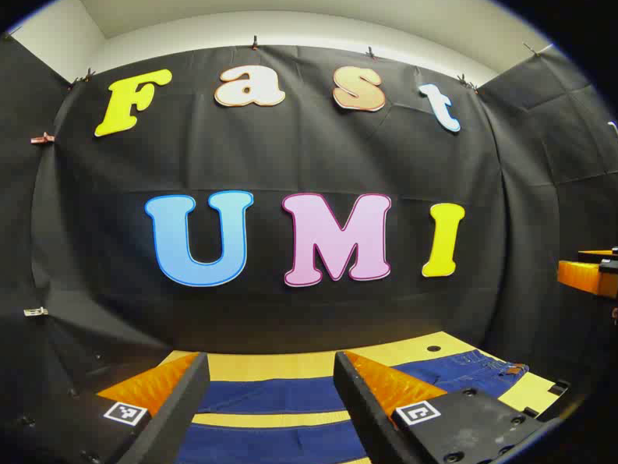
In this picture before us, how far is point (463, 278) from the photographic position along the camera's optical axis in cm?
86.5

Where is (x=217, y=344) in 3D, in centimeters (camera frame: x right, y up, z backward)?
(-31.0, -44.6, -76.0)

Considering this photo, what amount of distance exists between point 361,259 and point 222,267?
0.416 m

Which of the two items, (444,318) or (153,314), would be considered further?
(444,318)

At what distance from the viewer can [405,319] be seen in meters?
0.841

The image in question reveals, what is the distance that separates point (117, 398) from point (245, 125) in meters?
0.802

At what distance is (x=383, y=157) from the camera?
2.598 ft

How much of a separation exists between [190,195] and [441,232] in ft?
2.786

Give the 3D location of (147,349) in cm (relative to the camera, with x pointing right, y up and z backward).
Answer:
(-57.1, -48.4, -68.0)

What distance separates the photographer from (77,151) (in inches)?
22.85

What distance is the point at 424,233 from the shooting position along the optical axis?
32.14 inches

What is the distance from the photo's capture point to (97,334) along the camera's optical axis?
1.888 feet

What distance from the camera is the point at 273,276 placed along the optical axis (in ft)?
2.369

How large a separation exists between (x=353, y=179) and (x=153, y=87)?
819 millimetres

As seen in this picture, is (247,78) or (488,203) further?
(488,203)

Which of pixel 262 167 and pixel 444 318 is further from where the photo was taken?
pixel 444 318

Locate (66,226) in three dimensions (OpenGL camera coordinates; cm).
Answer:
(-83.7, 3.7, -57.3)

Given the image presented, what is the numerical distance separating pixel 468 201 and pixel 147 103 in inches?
50.25

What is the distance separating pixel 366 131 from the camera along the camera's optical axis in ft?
2.575

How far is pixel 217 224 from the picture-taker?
2.242 ft

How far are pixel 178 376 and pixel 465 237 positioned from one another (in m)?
1.029
